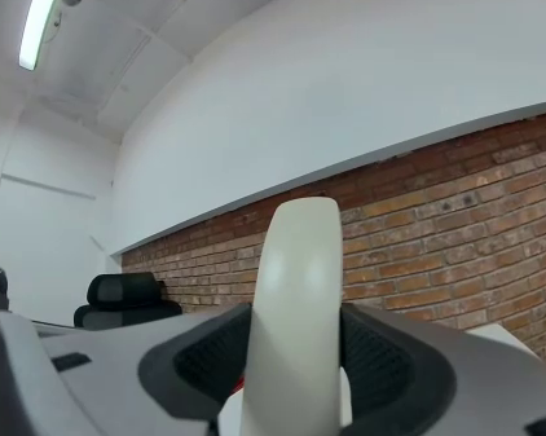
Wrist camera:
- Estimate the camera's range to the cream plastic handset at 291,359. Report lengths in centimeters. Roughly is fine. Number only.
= 8
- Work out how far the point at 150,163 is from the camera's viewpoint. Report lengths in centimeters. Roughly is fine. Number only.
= 160
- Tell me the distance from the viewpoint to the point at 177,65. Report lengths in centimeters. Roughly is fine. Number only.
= 170
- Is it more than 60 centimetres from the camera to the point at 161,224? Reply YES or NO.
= YES.
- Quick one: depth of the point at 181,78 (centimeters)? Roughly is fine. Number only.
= 165
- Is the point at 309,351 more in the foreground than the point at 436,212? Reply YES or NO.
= YES.
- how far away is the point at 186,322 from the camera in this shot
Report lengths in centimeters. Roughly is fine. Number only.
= 7
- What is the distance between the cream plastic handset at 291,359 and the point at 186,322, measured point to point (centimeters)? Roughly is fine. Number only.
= 5
